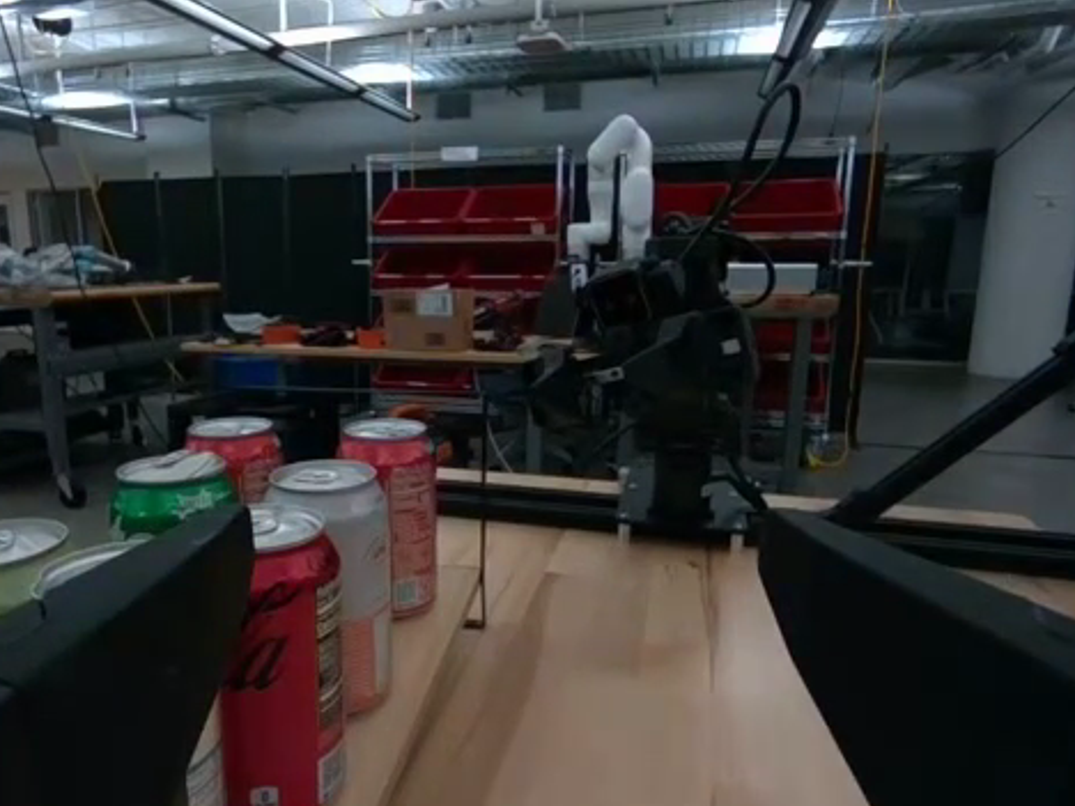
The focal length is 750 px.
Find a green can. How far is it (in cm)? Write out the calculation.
Pixel: (175, 485)
Opposite edges: (112, 506), (225, 478)
Apparent size = sqrt((225 - 112)^2 + (506 - 478)^2) = 116 px
Real size ≈ 5.7 cm
Depth = focal length * real size / apparent size = 750 * 5.7 / 116 = 36.9 cm
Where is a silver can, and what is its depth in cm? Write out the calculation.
Pixel: (334, 487)
Opposite edges: (313, 463), (390, 667)
Apparent size = sqrt((390 - 313)^2 + (667 - 463)^2) = 218 px
Real size ≈ 11.3 cm
Depth = focal length * real size / apparent size = 750 * 11.3 / 218 = 38.9 cm
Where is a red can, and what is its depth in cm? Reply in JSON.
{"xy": [283, 685], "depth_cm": 28.4}
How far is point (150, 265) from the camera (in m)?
4.652
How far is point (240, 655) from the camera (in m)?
0.278
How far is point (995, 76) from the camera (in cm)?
450.0
